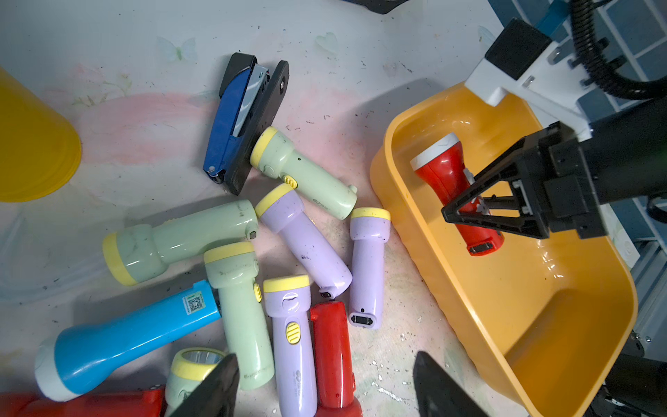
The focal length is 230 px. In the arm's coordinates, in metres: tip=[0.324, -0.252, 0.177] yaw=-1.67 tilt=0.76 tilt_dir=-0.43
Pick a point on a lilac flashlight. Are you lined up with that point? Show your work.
Lilac flashlight: at (369, 219)
Spot straight below the gripper: (286, 315)
Error right in the picture ≈ 0.087 m
Error up in the picture ≈ 0.089 m
Picture right, in the arm's axes = (cos(yaw), sin(yaw)) = (cos(-1.67), sin(-1.67)) = (-0.099, -0.995)
Picture up, in the arm's axes = (-sin(yaw), cos(yaw)) = (0.995, -0.099)
Move = error right * picture right + error up * picture up = 0.087 * (-0.099, -0.995) + 0.089 * (0.995, -0.099) = (0.080, -0.095) m
Target = tip + move = (0.324, -0.252) + (0.080, -0.095) = (0.404, -0.347) m
Distance to move = sqrt(0.080^2 + (-0.095)^2) = 0.124 m
Lined up (within 0.02 m)? 0.124 >= 0.02, so no
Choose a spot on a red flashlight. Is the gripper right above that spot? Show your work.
Red flashlight: at (438, 165)
Spot straight below the gripper: (286, 315)
Error right in the picture ≈ 0.138 m
Error up in the picture ≈ 0.130 m
Picture right, in the arm's axes = (cos(yaw), sin(yaw)) = (cos(-1.67), sin(-1.67)) = (-0.099, -0.995)
Picture up, in the arm's axes = (-sin(yaw), cos(yaw)) = (0.995, -0.099)
Move = error right * picture right + error up * picture up = 0.138 * (-0.099, -0.995) + 0.130 * (0.995, -0.099) = (0.116, -0.150) m
Target = tip + move = (0.324, -0.252) + (0.116, -0.150) = (0.440, -0.402) m
Distance to move = sqrt(0.116^2 + (-0.150)^2) = 0.190 m
Lined up (within 0.02 m)? 0.190 >= 0.02, so no
